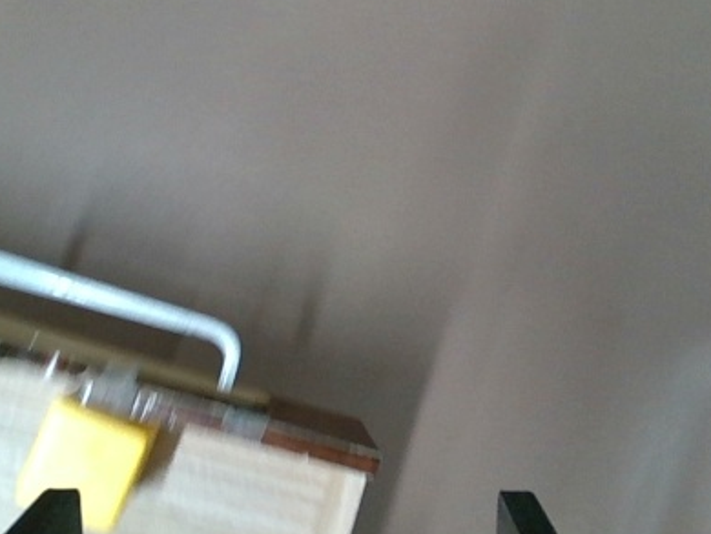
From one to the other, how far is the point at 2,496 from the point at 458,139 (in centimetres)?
36.5

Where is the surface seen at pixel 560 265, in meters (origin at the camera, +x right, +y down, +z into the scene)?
(0.150, -0.002, 0.523)

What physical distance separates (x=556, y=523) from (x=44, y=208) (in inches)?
17.22

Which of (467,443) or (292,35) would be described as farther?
(467,443)

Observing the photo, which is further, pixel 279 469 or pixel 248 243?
pixel 248 243

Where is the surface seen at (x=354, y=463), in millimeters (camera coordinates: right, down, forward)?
(-1, 96, 349)

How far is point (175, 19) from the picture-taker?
478mm

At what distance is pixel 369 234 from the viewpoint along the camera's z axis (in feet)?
1.662

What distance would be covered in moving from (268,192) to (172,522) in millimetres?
224

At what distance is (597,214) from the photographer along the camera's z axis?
20.57 inches

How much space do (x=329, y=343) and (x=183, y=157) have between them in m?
0.167

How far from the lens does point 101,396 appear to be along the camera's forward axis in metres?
0.349

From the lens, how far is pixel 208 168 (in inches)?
19.31

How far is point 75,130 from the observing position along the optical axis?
0.478 meters

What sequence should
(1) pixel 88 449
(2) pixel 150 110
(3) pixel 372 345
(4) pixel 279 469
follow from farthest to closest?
(3) pixel 372 345 > (2) pixel 150 110 > (4) pixel 279 469 > (1) pixel 88 449

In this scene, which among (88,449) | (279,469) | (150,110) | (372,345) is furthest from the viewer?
(372,345)

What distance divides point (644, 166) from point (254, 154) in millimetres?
286

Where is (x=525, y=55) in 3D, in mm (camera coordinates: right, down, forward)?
(123, -153, 507)

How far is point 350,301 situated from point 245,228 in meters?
0.092

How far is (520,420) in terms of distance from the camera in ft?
1.737

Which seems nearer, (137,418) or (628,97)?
(137,418)

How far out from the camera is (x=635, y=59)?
0.516 meters

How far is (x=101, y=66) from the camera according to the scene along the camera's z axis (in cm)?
47.6
